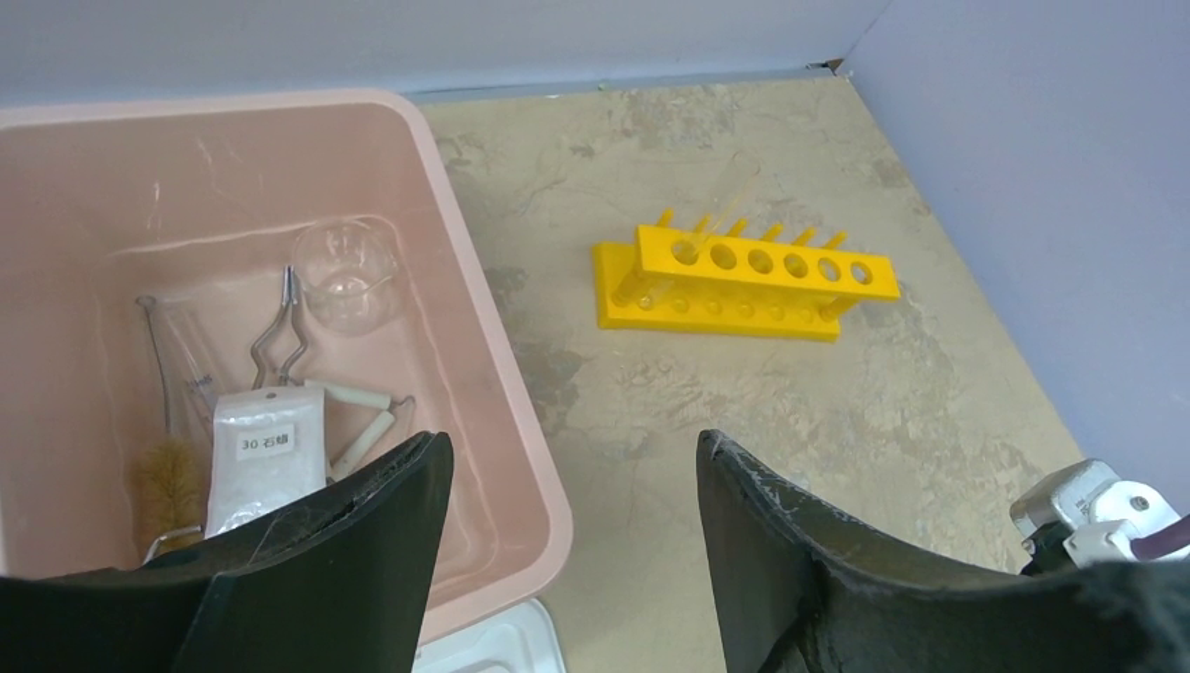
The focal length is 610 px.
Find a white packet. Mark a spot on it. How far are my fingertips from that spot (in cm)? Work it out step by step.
Where the fingertips would meet: at (572, 444), depth ≈ 14.8 cm
White packet: at (270, 438), depth ≈ 33.9 cm
Ahead = object depth - fingertip depth = 33.9 - 14.8 = 19.1 cm
Right of the fingertips ≈ -18.1 cm
Down from the fingertips ≈ 2.9 cm
Straight-line distance = √(ahead² + right² + down²) = √(19.1² + (-18.1)² + 2.9²) = 26.5 cm
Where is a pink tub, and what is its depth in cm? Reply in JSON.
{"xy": [163, 195], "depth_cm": 34.0}
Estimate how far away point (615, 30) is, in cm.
57.6
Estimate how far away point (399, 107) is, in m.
0.342
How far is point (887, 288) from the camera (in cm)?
48.9
